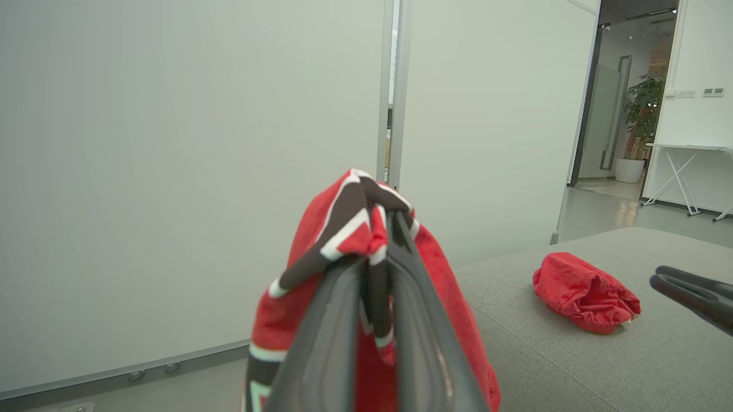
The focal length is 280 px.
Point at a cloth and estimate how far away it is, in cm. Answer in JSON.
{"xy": [579, 290], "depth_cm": 45.4}
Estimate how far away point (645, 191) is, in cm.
306.9
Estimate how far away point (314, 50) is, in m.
0.697
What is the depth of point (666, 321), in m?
0.470
